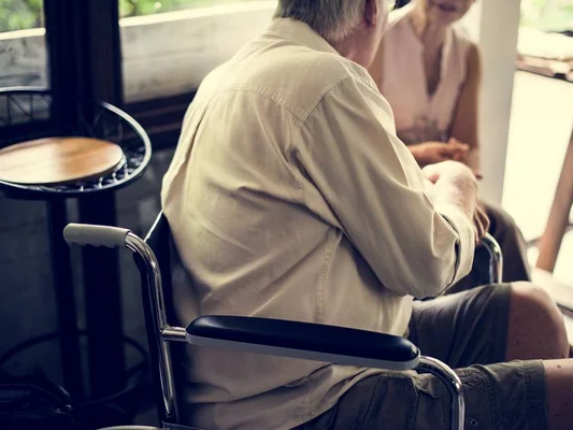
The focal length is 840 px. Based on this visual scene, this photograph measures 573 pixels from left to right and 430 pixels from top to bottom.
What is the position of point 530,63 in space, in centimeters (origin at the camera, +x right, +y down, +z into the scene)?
(80, -50, 276)

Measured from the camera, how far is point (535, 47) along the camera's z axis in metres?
2.84

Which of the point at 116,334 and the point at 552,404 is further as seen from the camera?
the point at 116,334

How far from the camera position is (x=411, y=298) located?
1.52 m

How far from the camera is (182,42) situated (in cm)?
240

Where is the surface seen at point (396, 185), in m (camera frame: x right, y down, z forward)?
(0.16, -0.04, 1.25)

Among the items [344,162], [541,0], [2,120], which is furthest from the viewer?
[541,0]

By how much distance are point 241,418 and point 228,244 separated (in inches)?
10.8

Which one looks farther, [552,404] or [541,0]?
[541,0]

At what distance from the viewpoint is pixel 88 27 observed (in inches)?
83.7

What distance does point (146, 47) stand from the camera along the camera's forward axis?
2.33 m

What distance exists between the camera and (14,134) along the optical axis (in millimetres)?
2138

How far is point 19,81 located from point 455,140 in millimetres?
1156

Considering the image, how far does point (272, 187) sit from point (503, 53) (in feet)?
5.67

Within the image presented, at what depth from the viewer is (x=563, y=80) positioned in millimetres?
2671

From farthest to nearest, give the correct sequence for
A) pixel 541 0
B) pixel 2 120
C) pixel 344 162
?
pixel 541 0
pixel 2 120
pixel 344 162

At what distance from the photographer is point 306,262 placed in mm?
1274

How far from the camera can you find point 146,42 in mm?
2322

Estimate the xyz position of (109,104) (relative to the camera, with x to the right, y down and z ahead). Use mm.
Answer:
(-447, -278, 2124)

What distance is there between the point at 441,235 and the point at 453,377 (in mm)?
244

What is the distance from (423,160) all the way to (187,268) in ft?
3.20

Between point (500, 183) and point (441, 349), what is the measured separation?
146 centimetres

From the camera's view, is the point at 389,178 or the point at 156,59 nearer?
the point at 389,178
